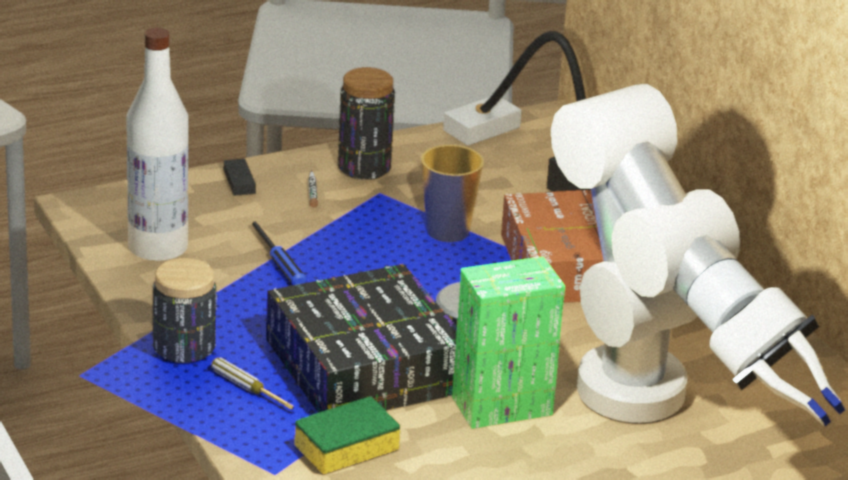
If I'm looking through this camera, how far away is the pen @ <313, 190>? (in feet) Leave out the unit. 10.7
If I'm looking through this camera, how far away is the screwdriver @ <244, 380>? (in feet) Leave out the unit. 9.5
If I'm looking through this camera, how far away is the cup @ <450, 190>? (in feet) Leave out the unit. 10.3
